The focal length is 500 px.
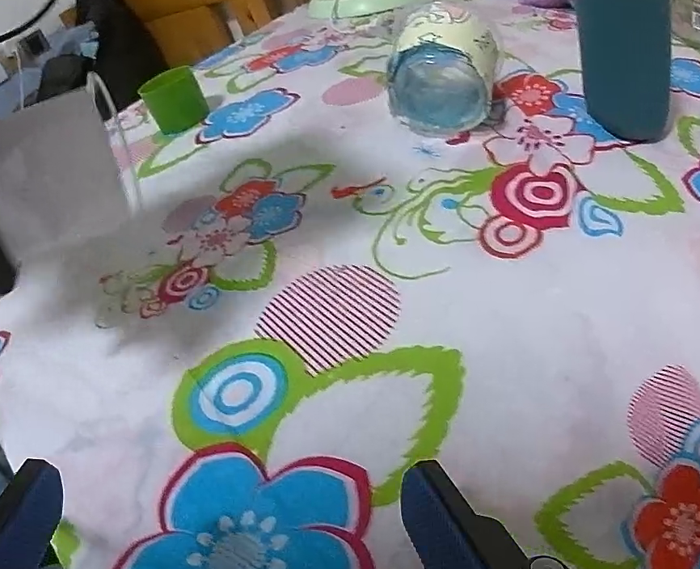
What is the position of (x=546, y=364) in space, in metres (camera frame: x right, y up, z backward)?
(0.070, -0.026, -0.165)

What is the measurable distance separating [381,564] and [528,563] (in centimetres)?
6.4

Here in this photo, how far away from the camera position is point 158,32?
1.007 metres

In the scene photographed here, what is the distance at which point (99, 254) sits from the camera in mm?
285

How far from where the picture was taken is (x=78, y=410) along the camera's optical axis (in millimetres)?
192

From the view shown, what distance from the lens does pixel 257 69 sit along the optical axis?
18.90 inches

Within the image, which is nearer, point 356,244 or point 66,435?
point 66,435

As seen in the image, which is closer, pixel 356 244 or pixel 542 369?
pixel 542 369

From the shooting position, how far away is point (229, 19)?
91.1 centimetres

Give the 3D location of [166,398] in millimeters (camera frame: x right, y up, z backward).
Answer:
(-74, -46, -188)

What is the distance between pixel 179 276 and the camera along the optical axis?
24.6 cm

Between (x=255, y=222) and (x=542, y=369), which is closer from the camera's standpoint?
(x=542, y=369)

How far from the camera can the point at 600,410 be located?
148 mm

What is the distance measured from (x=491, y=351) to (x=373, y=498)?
0.067m

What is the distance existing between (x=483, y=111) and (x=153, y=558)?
275 millimetres

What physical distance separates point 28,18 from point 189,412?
156.2cm

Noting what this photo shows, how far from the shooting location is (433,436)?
0.509 ft

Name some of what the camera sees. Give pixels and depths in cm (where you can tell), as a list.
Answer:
- small green cup (174, 99): 38.4 cm
- tall teal tumbler (626, 42)
- flowered tablecloth (396, 301): 20.2 cm
